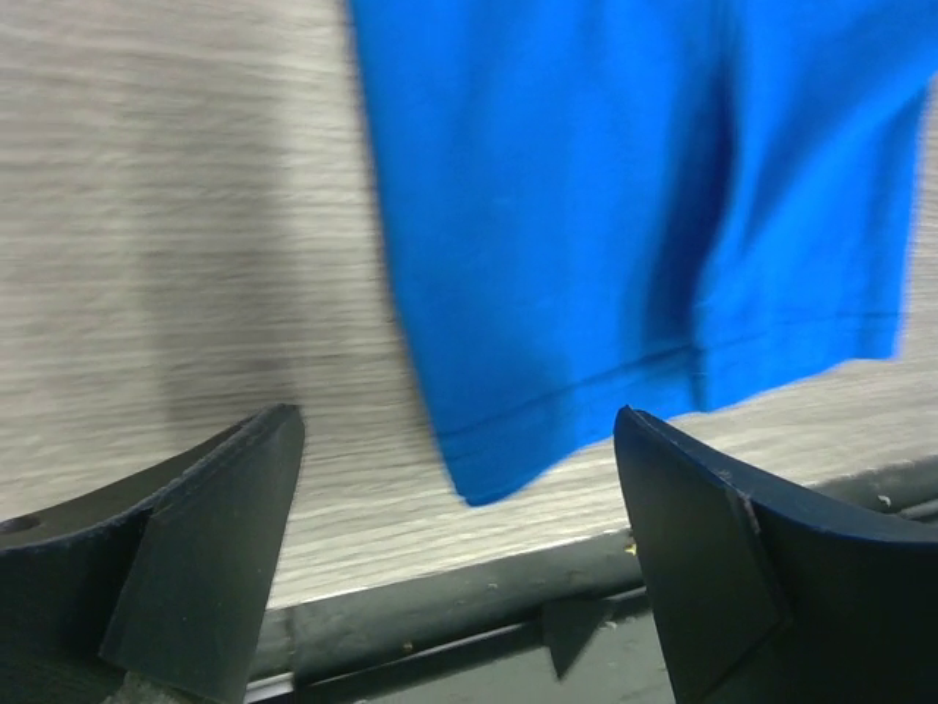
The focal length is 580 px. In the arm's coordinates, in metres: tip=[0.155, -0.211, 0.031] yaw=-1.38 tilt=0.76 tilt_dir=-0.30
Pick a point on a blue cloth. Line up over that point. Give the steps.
Blue cloth: pixel (647, 198)
Going straight down, the gripper lands at: (444, 415)
Offset right in the image ≈ 0.067 m
Offset up in the image ≈ 0.058 m
Image right, in the arm's axes = (cos(yaw), sin(yaw)) = (cos(-1.38), sin(-1.38)) = (0.190, -0.982)
Image up, in the arm's axes = (-sin(yaw), cos(yaw)) = (0.982, 0.190)
Move = offset right × image right + offset up × image up = 0.067 × (0.190, -0.982) + 0.058 × (0.982, 0.190) = (0.070, -0.055) m
New position = tip + move = (0.155, -0.211) + (0.070, -0.055) = (0.225, -0.266) m
Distance to move = √(0.070² + (-0.055)²) = 0.089 m
Already lined up (within 0.02 m)? 0.089 ≥ 0.02, so no
